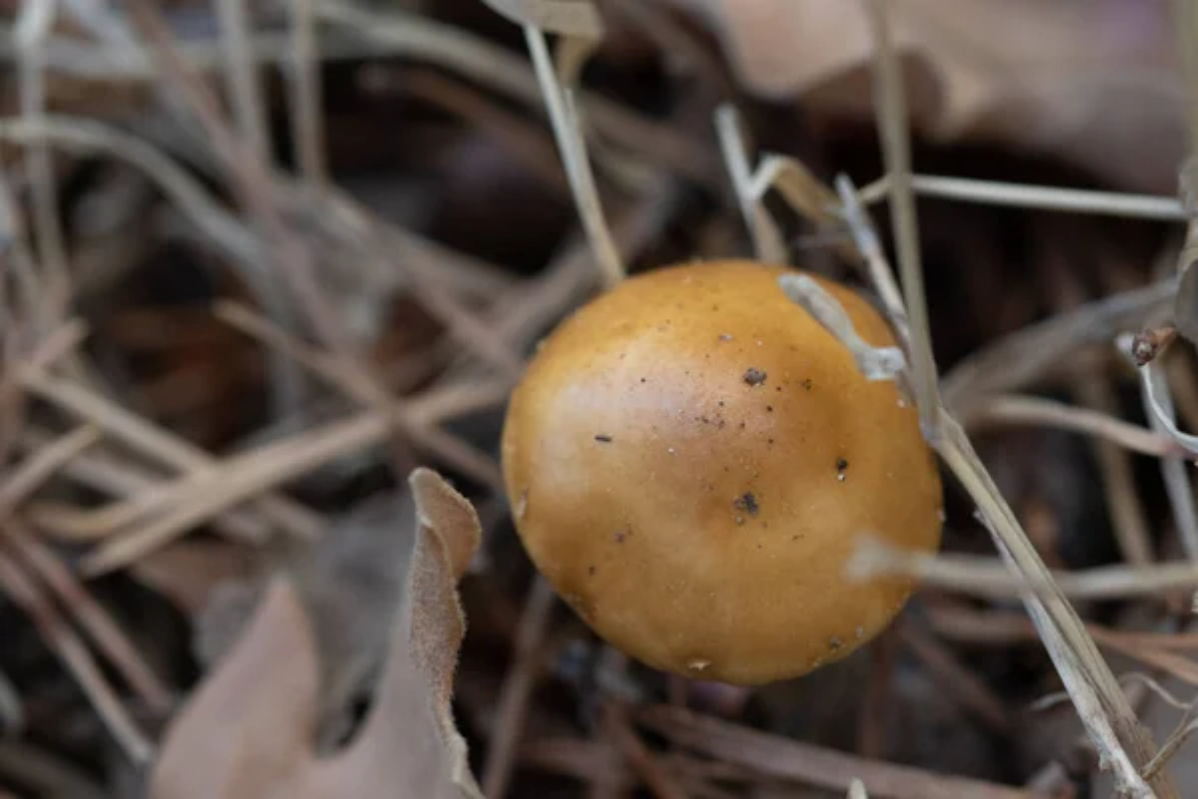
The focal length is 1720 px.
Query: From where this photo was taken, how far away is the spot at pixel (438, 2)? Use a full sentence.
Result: From the look of it, the spot at pixel (438, 2) is 21.8 centimetres from the camera.
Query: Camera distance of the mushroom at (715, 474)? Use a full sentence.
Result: The estimated depth of the mushroom at (715, 474) from the camera is 13.9 centimetres.
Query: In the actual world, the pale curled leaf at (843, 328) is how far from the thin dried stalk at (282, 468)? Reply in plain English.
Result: Straight-line distance, the pale curled leaf at (843, 328) to the thin dried stalk at (282, 468): 7.5 centimetres.
